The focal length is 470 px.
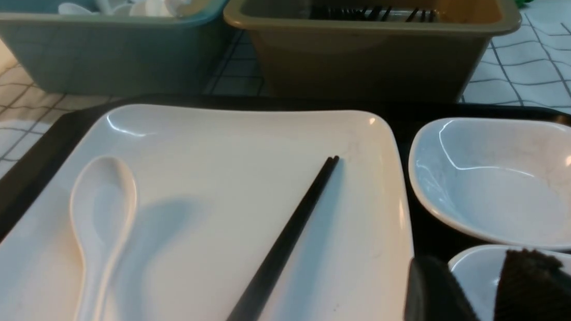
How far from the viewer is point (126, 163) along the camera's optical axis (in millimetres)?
367

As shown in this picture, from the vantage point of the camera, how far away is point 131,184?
34.8 cm

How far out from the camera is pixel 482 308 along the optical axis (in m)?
0.251

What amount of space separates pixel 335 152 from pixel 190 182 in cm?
11.2

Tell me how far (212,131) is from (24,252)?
0.526ft

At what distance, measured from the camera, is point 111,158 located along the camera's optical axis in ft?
1.194

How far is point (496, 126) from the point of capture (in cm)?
34.5

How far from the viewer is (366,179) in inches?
13.27

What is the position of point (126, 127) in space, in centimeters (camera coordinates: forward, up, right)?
(38.8, 2.7, -12.9)

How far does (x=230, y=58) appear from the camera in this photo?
1.751ft

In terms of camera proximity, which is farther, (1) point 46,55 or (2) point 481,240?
(1) point 46,55

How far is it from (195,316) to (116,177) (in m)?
0.140

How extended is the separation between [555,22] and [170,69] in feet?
1.538

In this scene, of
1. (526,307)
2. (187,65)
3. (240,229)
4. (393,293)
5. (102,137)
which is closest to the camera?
(526,307)

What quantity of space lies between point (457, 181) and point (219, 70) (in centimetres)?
28.8

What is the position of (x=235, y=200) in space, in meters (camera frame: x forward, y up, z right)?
(0.332, -0.028, -0.035)

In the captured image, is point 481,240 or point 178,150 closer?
point 481,240

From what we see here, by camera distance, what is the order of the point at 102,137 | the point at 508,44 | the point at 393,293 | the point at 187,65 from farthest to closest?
the point at 508,44
the point at 187,65
the point at 102,137
the point at 393,293

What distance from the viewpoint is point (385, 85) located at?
0.407m

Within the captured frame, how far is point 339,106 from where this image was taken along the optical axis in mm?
423

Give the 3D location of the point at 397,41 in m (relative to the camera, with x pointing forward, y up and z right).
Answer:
(0.362, 0.092, 0.086)

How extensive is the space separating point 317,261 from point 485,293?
0.097 metres

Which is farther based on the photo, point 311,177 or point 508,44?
point 508,44
